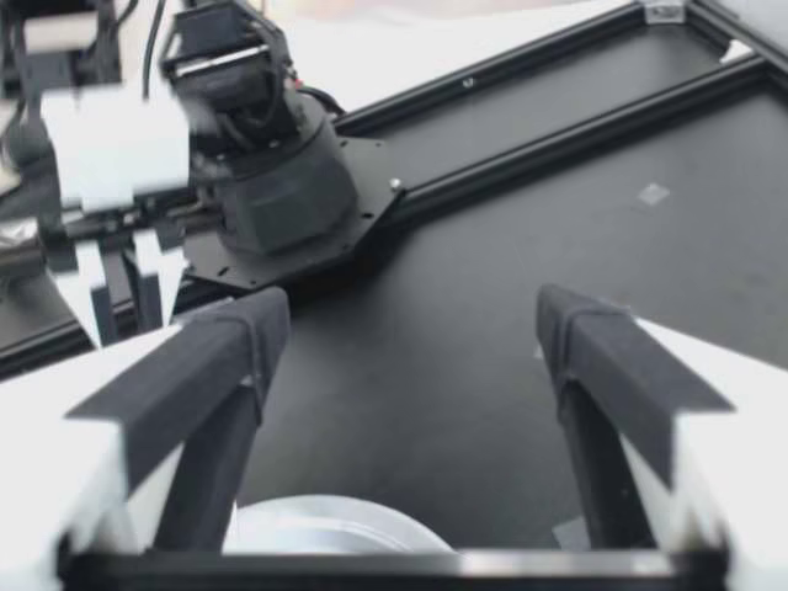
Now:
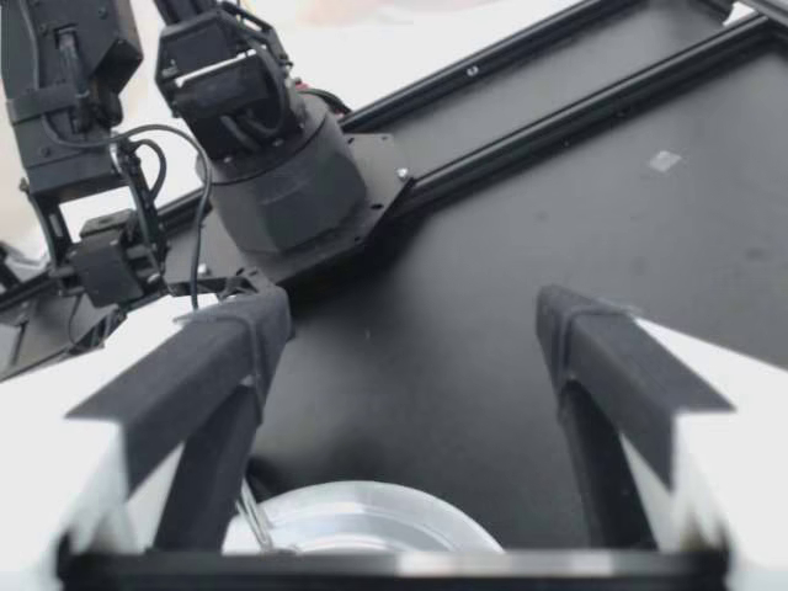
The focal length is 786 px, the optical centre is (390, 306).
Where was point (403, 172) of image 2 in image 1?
[395, 183]
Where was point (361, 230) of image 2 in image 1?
[350, 238]
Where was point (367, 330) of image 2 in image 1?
[350, 341]
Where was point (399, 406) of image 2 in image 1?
[379, 422]
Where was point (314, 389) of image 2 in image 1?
[294, 397]
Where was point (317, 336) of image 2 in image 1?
[299, 342]
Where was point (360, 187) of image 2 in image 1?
[351, 194]
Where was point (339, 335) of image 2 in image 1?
[321, 343]
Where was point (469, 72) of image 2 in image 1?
[465, 83]
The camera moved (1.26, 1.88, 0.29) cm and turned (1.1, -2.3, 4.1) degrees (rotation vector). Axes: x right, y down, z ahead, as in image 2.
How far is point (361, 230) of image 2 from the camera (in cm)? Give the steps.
Same point in image 1: (350, 238)
Lens distortion: small
Without the rotation = (350, 238) rotated by (-1.1, 2.3, -4.1) degrees = (377, 255)
Disparity in y = 255 − 230 = 25 px
Pixels from centre = 255 − 306 = -51 px
Depth = (focal length × move down − pixels from centre × move ahead) / disparity = (786 × 1.88 − (-51) × 0.29) / 25 = (1477.68 − (-14.79)) / 25 = 1492.47 / 25 = 59.7 cm
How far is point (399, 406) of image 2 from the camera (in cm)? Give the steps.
Same point in image 1: (379, 422)
Lens distortion: small
Without the rotation = (379, 422) rotated by (-1.1, 2.3, -4.1) degrees = (419, 437)
Disparity in y = 437 − 406 = 31 px
Pixels from centre = 437 − 306 = 131 px
Depth = (focal length × move down − pixels from centre × move ahead) / disparity = (786 × 1.88 − 131 × 0.29) / 31 = (1477.68 − 37.99) / 31 = 1439.69 / 31 = 46.4 cm
